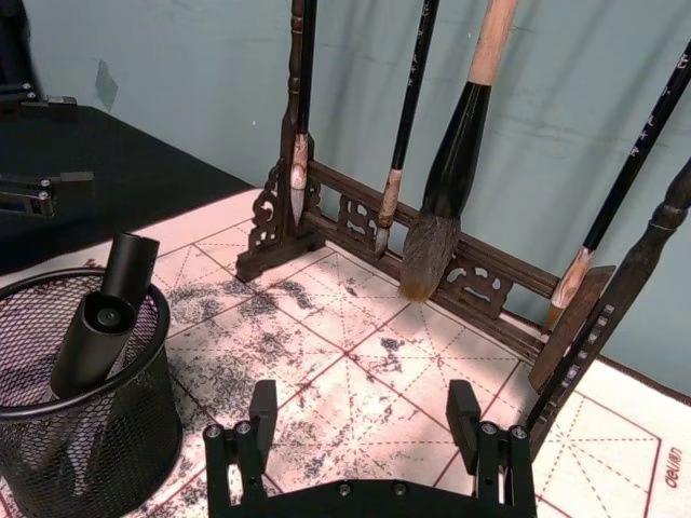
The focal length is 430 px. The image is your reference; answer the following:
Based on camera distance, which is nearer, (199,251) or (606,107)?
(606,107)

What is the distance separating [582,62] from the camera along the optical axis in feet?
0.95

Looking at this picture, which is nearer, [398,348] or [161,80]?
[398,348]

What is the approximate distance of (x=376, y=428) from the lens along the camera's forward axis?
268 mm

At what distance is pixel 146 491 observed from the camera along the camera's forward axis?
0.22m

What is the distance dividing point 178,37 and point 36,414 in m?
0.51

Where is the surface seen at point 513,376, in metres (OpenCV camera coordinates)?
(0.128, 0.088, 0.317)

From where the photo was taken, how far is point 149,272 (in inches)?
6.90

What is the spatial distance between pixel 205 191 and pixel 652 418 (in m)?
0.47

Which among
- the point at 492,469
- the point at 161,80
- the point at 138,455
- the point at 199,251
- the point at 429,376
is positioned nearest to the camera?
the point at 492,469

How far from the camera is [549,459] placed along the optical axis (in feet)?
0.87

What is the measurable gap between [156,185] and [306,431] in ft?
1.21

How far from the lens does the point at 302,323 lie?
0.34 m

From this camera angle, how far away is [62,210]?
0.43 meters

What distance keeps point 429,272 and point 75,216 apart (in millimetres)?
371

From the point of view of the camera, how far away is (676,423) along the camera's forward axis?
11.69 inches

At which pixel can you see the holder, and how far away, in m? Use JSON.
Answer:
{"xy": [66, 431], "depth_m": 0.166}

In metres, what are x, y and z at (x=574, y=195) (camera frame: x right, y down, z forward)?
(0.179, -0.049, 0.325)
